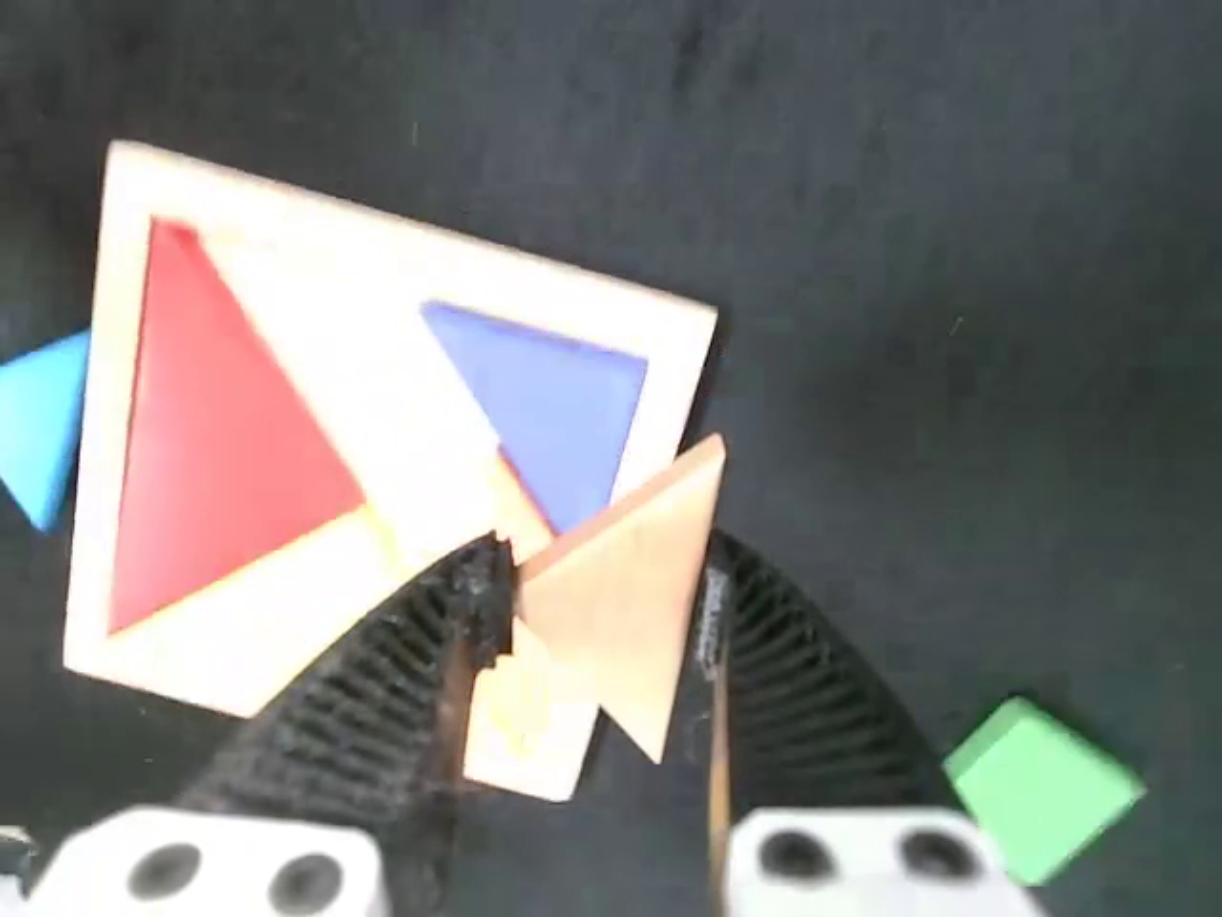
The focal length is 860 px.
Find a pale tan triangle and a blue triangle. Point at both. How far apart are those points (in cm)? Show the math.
Pale tan triangle: pixel (608, 591), depth ~ 12.3 cm
Blue triangle: pixel (44, 381), depth ~ 18.4 cm
Gap across the image ~ 12.4 cm
Depth gap = 18.4 - 12.3 = 6.1 cm
Straight-line distance = sqrt(gap across the image**2 + depth gap**2) = sqrt(12.4**2 + 6.1**2) = 13.8 cm
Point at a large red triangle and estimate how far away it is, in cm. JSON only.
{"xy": [235, 472], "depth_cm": 18.9}
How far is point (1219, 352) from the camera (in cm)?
17.4
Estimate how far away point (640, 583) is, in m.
0.123
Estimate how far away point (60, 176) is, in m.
0.177
